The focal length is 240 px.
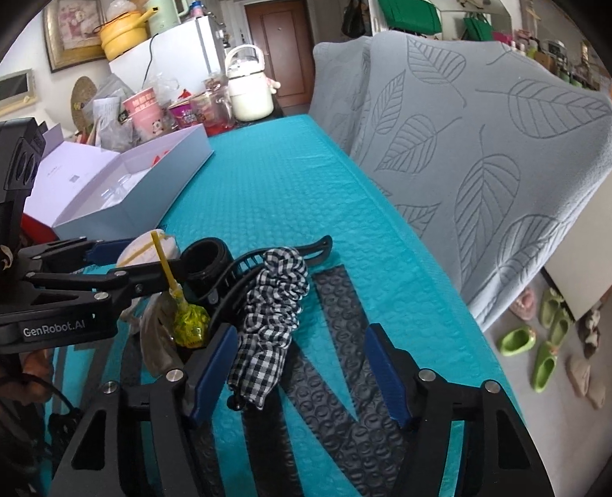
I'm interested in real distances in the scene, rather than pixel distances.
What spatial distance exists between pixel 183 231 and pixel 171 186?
3.54 inches

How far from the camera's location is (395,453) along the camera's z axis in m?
0.078

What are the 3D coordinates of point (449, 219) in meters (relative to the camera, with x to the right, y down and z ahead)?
(0.184, -0.039, 0.268)

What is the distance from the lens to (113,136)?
0.363 m

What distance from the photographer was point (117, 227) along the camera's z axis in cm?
21.3

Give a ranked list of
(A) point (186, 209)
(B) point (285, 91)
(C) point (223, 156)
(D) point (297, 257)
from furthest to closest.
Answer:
(B) point (285, 91)
(C) point (223, 156)
(A) point (186, 209)
(D) point (297, 257)

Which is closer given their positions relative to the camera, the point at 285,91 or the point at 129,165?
the point at 129,165

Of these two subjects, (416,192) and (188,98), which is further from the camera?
(188,98)

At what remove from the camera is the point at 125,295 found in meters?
0.095

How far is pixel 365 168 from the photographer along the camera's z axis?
421 millimetres

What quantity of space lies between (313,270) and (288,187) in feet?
0.378

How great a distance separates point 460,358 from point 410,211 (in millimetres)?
264

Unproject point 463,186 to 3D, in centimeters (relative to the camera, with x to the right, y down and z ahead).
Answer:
(19.6, -7.9, 24.6)

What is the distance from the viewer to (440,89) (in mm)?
256

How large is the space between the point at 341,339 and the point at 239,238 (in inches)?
4.92

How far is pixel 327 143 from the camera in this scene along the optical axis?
11.97 inches

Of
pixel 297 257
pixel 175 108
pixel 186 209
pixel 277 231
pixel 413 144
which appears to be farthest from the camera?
pixel 175 108

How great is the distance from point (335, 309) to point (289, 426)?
0.076 meters

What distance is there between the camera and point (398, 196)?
349 mm

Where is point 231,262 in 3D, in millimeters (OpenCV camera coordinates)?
(-51, 9, 159)

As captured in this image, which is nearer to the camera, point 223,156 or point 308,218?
point 308,218

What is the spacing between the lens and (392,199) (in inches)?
14.25

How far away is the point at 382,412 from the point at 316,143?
1.030ft
